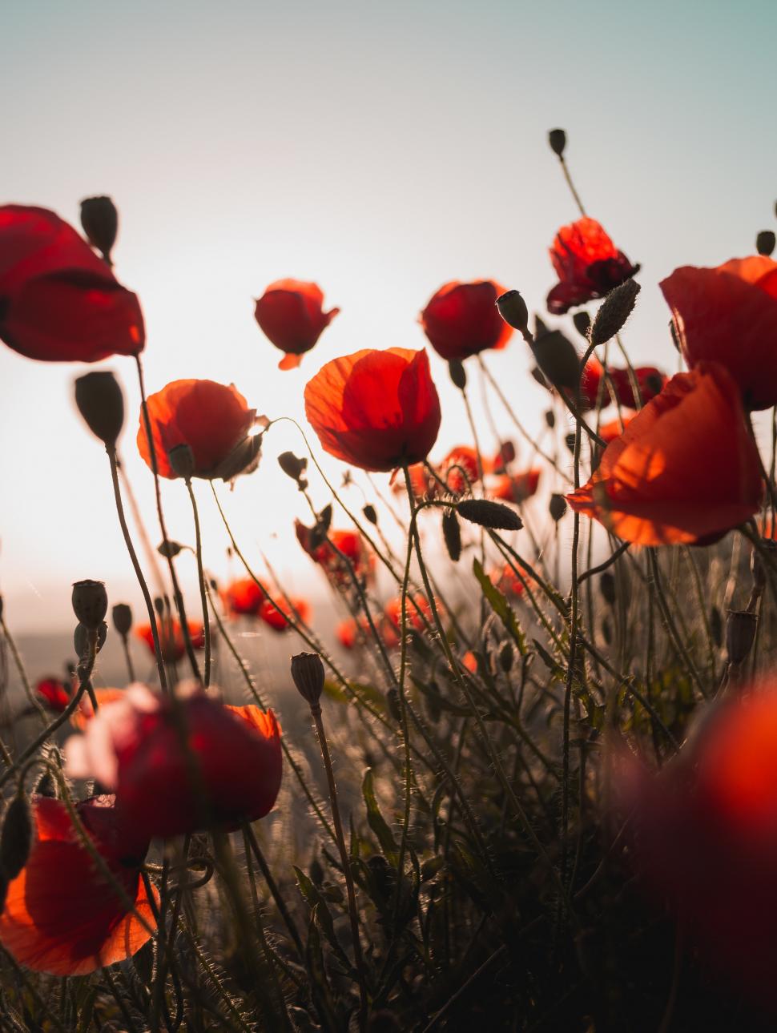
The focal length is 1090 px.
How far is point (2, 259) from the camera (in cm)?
27.7
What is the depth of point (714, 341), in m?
0.282
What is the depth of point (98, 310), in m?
0.278
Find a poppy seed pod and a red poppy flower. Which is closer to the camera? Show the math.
Poppy seed pod: pixel (102, 405), depth ≈ 29.8 cm
Red poppy flower: pixel (180, 772), depth ≈ 23.4 cm
Compare the depths: 23.4 < 29.8
Answer: red poppy flower
